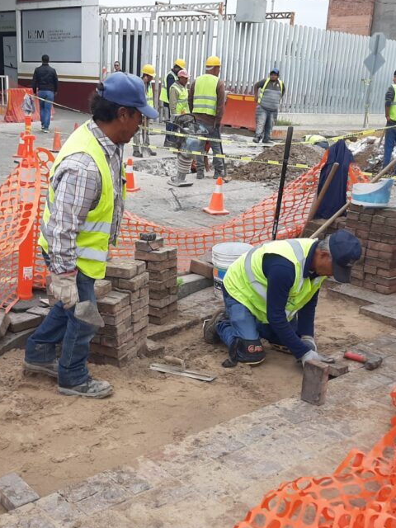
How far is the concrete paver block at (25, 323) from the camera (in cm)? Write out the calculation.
Opposite edges: (8, 318), (42, 317)
True size parallel to the image plane: about 25.8 cm
Size in pixels = sqrt((42 - 8)^2 + (318 - 317)^2) = 34 px
Focal length: about 650 px
Depth = focal length * true size / size in pixels = 650 * 25.8 / 34 = 493.2 cm
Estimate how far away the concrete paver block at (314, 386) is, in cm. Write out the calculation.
Opposite edges: (317, 361), (311, 404)
True size parallel to the image plane: about 26.5 cm
Size in pixels = sqrt((317 - 311)^2 + (404 - 361)^2) = 43 px
Depth = focal length * true size / size in pixels = 650 * 26.5 / 43 = 400.6 cm
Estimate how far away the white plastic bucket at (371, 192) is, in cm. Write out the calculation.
Opposite edges: (350, 192), (391, 192)
True size parallel to the image plane: about 37.5 cm
Size in pixels = 391 - 350 = 41 px
Depth = focal length * true size / size in pixels = 650 * 37.5 / 41 = 594.5 cm
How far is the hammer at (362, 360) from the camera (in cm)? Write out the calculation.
Opposite edges: (343, 355), (381, 365)
True size parallel to the image plane: about 27.6 cm
Size in pixels = sqrt((381 - 343)^2 + (365 - 355)^2) = 39 px
Depth = focal length * true size / size in pixels = 650 * 27.6 / 39 = 460.0 cm
